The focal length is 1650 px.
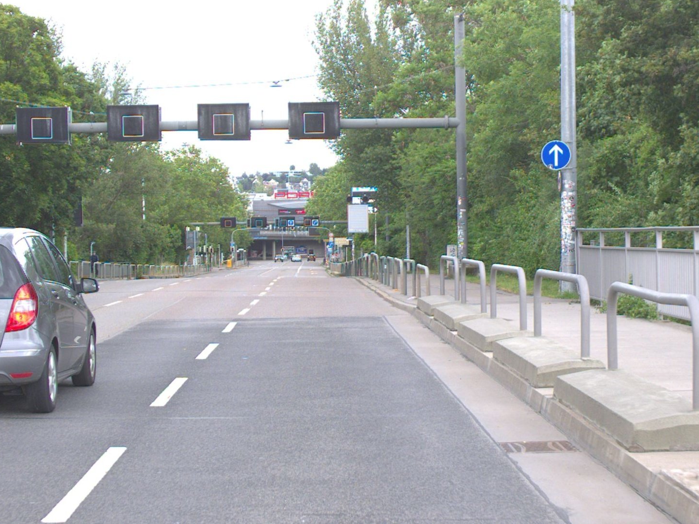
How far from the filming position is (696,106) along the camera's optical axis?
29.4m

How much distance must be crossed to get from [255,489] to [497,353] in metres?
8.60

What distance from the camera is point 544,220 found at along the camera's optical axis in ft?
154

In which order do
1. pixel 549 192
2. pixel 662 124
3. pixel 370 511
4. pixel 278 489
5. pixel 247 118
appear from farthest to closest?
pixel 247 118
pixel 549 192
pixel 662 124
pixel 278 489
pixel 370 511

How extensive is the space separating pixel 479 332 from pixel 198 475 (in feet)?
33.9

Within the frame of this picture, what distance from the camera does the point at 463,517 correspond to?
8688 millimetres

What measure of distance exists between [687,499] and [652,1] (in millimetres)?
19633

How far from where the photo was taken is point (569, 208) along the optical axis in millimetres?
40482

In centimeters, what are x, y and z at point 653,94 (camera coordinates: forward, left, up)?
(2778, -510, 279)

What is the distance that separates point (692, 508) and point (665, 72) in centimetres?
1991

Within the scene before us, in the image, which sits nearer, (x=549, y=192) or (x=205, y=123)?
(x=549, y=192)

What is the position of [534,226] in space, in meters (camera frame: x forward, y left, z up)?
(48.20, -5.37, 1.04)

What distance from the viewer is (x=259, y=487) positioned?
983 cm

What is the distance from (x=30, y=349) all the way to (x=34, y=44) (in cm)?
6002

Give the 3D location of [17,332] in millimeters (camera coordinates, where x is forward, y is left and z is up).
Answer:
(12642, 2552, -534)

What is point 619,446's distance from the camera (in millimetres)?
10500

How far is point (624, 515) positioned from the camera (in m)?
8.83

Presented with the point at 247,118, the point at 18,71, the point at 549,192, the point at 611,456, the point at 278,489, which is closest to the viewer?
the point at 278,489

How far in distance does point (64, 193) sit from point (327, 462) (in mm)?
67822

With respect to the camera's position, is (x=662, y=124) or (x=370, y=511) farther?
(x=662, y=124)

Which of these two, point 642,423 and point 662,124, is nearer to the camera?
point 642,423

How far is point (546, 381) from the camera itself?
47.0 feet

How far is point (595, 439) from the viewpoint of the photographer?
1138 centimetres
